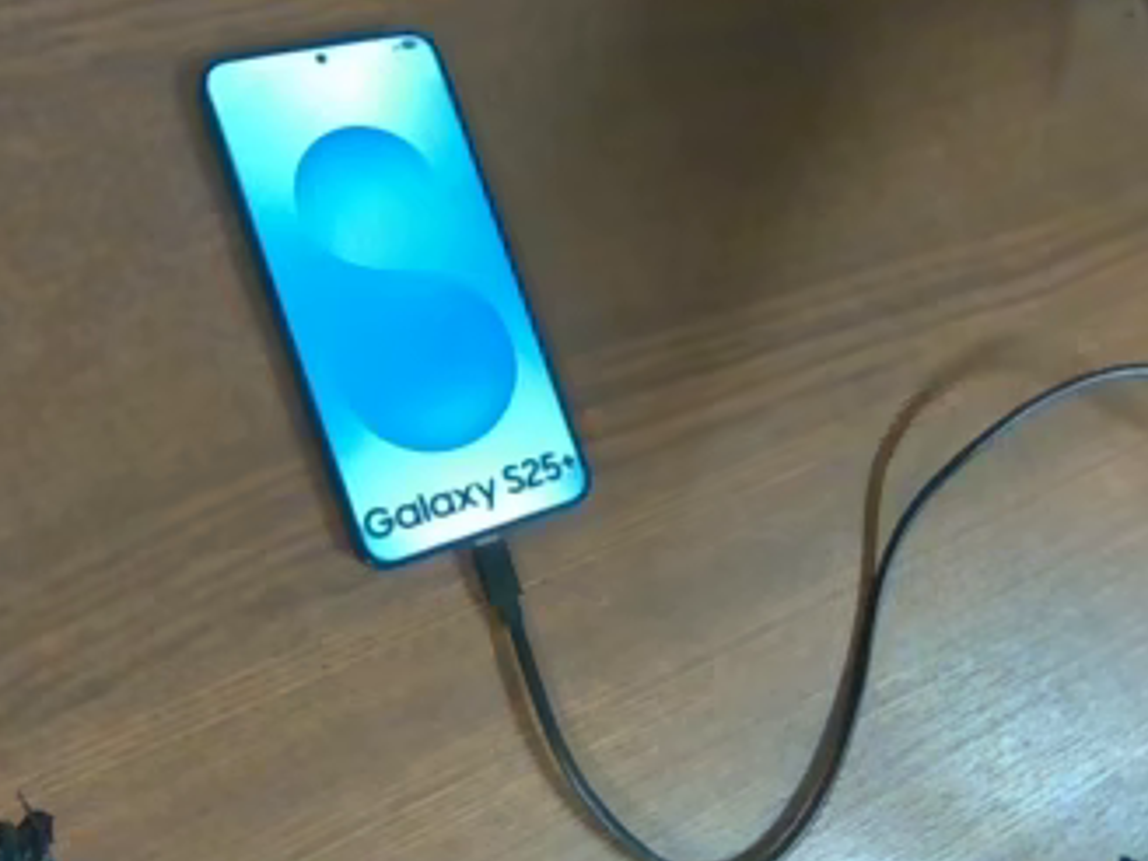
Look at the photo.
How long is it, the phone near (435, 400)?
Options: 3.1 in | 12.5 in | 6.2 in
6.2 in

